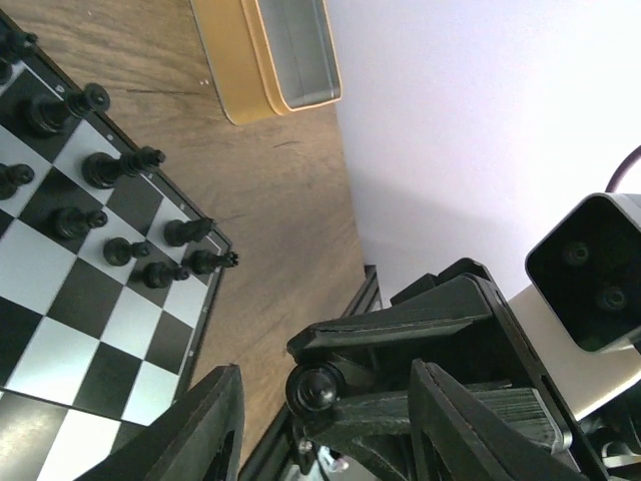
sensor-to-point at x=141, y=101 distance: 26.0 centimetres
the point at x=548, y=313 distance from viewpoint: 15.9 centimetres
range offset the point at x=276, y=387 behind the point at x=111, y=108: 15.1 centimetres
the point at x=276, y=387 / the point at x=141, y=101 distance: 28.0 centimetres
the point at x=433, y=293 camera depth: 15.0 centimetres
